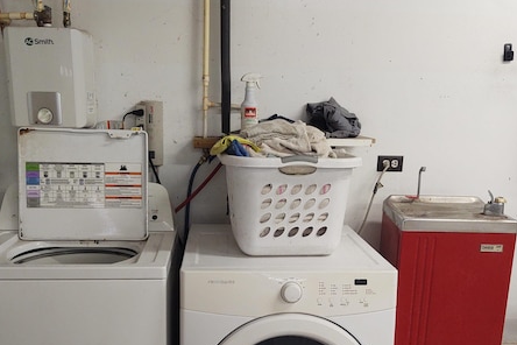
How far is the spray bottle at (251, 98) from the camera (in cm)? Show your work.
Edge pixels: (250, 73), (248, 126)
Actual size ≈ 20.1 cm
Size in pixels = √((250 − 248)² + (126 − 73)²) = 53 px
Focal length ≈ 520 px
Distance from the camera = focal length × actual size / size in pixels = 520 × 20.1 / 53 = 197.2 cm
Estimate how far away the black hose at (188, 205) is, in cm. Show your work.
Edge pixels: (202, 156), (183, 241)
Actual size ≈ 35.1 cm
Size in pixels = √((202 − 183)² + (241 − 156)²) = 87 px
Distance from the camera = focal length × actual size / size in pixels = 520 × 35.1 / 87 = 209.8 cm
